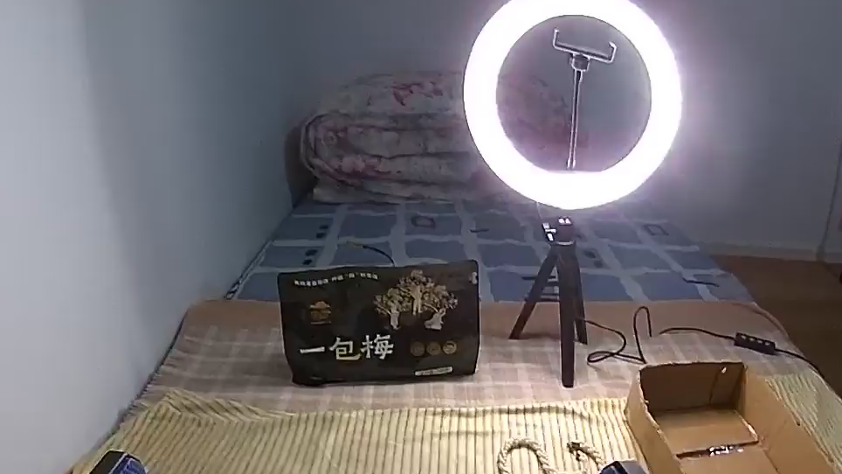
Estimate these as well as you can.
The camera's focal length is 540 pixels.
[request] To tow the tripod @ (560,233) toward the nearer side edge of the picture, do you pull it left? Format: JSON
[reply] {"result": "no"}
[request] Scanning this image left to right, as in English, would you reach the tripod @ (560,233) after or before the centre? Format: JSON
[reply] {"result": "after"}
